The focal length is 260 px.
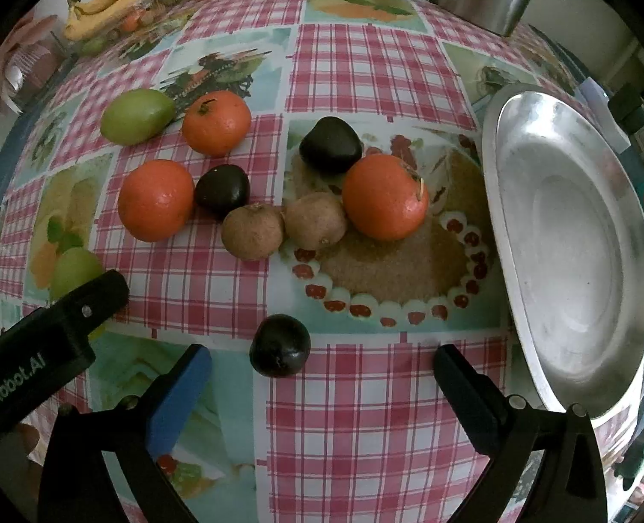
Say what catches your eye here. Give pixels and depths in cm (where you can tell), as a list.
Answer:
- empty metal plate [579, 251]
- dark plum [279, 345]: 9.3 cm

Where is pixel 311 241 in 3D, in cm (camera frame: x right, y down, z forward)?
(-0.4, -0.8, 10.6)

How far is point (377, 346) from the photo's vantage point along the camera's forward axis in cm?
11.3

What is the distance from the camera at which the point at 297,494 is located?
92 mm

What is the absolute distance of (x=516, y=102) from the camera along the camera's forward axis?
0.110m

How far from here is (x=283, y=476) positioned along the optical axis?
0.314 feet

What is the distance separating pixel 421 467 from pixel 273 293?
0.117 meters

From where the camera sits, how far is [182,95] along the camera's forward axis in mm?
147

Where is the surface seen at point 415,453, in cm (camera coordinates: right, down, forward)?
(4.7, 9.5, 9.8)

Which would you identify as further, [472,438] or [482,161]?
[482,161]

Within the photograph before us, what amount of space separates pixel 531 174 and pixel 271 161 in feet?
0.560

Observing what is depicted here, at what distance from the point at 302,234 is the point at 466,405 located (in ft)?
0.296

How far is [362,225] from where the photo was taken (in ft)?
0.339

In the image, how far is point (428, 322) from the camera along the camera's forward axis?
115 millimetres

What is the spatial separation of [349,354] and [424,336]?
1.44 inches

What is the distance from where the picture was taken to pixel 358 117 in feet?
0.449

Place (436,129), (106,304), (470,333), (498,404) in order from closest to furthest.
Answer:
(498,404)
(106,304)
(470,333)
(436,129)

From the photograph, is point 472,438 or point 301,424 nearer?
point 472,438
